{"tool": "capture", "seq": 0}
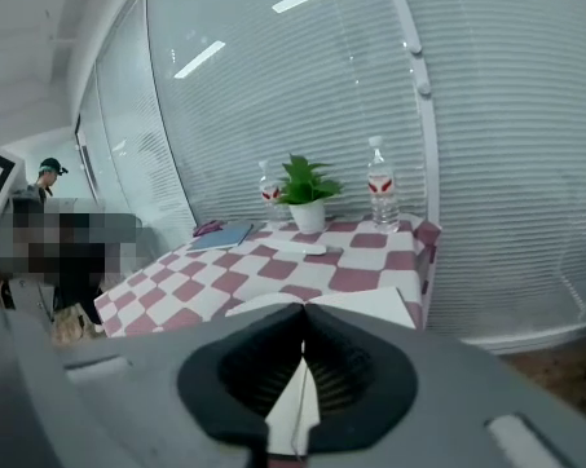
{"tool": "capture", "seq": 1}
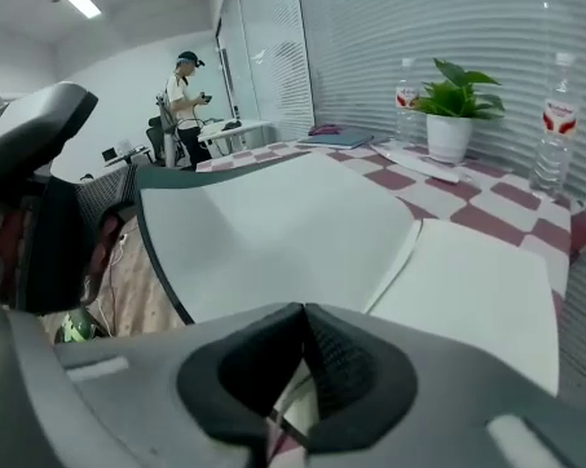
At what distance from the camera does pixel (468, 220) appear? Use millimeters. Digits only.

183

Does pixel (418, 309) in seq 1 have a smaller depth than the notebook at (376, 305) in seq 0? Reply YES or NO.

YES.

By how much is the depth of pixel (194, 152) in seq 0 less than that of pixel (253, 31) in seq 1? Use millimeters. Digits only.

281

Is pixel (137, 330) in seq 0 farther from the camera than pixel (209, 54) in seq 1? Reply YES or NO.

NO.

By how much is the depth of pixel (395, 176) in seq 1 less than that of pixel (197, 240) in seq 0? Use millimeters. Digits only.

409

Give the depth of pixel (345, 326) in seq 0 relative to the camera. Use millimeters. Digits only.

84

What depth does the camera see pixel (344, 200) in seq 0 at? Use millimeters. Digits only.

598

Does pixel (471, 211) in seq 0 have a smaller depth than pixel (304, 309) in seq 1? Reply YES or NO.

NO.

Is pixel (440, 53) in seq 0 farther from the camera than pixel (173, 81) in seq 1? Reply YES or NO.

NO.

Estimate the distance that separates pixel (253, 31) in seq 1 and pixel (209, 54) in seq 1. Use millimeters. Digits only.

2248

